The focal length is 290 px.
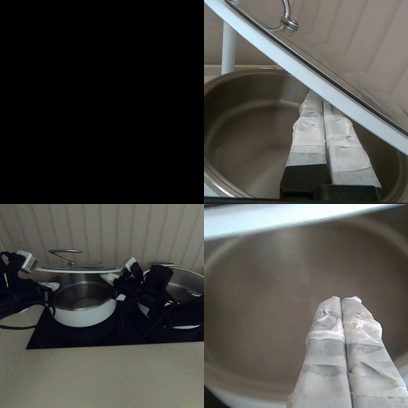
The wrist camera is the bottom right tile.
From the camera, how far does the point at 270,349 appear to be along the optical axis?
13.64 inches

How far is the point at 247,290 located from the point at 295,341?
10.4 cm

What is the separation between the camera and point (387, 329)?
1.101 ft

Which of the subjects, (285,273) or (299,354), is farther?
(285,273)

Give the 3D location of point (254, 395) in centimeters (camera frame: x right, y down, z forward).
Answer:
(-4.0, 7.0, 22.2)

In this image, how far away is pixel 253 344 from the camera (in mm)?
349

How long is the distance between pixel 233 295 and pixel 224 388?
0.184 m

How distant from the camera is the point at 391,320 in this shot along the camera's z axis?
1.127ft

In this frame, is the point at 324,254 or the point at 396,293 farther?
the point at 324,254

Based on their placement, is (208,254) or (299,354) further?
(208,254)

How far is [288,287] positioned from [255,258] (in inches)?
2.64

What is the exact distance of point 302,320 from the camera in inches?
14.46

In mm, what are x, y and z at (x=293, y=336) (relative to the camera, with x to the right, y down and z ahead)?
(-16, 38, 356)

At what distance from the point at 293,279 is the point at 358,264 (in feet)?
0.306

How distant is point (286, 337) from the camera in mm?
356

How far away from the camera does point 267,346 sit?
0.348 m

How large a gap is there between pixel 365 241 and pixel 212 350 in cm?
25.1

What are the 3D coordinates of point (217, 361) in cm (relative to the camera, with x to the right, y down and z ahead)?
(-9.6, 6.1, 31.6)

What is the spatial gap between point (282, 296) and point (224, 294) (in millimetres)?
77

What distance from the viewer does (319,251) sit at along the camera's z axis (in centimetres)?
42.5

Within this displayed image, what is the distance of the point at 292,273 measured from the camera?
1.358 ft
